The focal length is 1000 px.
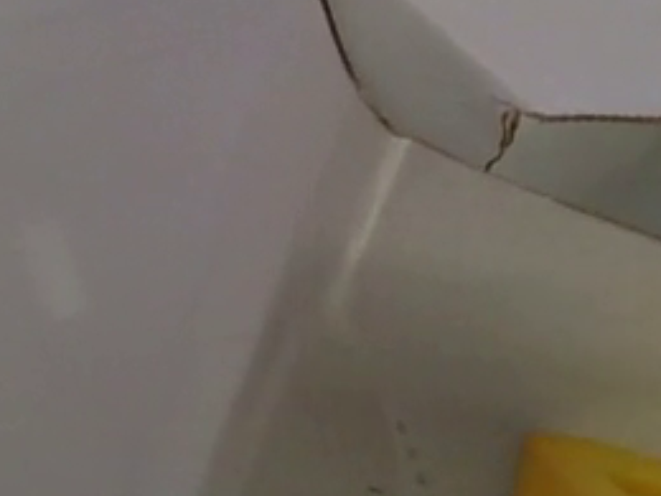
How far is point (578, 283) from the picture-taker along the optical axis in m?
0.099

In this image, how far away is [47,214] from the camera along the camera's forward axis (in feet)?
0.572

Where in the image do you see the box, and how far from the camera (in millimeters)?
(560,291), 99 millimeters

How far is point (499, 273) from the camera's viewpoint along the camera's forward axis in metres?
0.097

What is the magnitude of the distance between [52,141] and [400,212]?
104 millimetres

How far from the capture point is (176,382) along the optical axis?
0.584 feet

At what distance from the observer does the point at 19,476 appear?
0.160m

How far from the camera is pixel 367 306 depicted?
0.318 feet

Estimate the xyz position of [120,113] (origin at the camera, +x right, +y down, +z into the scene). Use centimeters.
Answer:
(-4.1, -2.6, 18.9)

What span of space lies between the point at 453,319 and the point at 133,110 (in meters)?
0.111

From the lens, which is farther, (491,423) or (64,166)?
(64,166)

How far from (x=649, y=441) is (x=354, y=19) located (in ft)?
0.173

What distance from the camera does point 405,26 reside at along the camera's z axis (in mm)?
104

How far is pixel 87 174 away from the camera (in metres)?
0.182

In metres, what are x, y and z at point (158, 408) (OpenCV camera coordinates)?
(-0.031, 0.028, 0.180)
